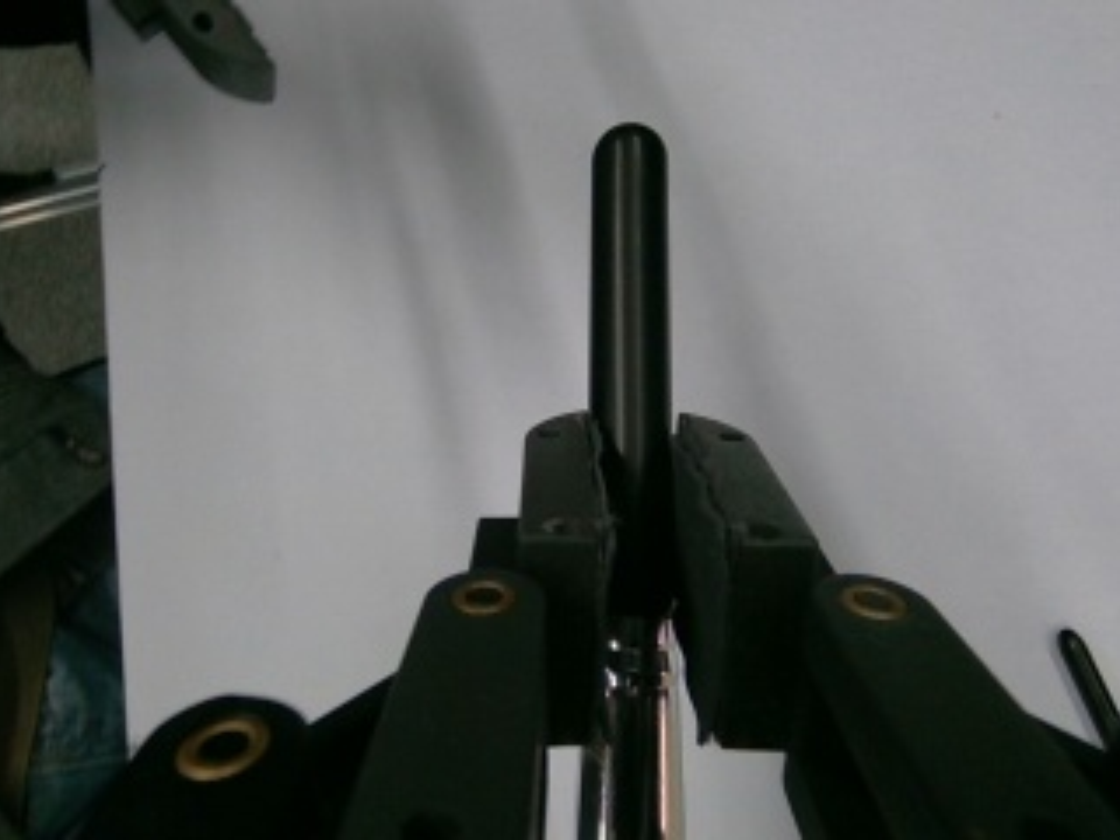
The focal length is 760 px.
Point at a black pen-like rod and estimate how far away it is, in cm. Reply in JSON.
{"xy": [624, 362], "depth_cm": 9.1}
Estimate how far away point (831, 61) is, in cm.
27.1
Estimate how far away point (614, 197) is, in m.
0.10
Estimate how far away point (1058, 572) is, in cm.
19.3
